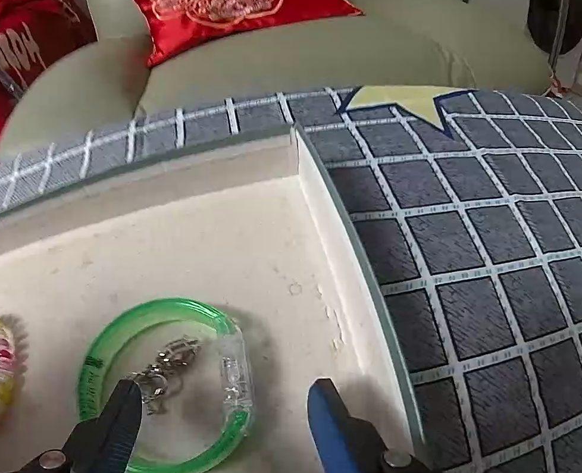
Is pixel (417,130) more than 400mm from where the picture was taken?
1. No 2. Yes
1
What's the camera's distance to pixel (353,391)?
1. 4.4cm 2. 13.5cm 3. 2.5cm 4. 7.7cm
2
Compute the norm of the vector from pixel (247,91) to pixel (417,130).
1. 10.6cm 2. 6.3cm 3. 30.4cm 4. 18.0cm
3
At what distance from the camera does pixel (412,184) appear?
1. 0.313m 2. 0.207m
2
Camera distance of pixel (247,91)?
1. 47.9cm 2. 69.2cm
1
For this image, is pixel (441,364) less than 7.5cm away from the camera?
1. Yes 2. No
2
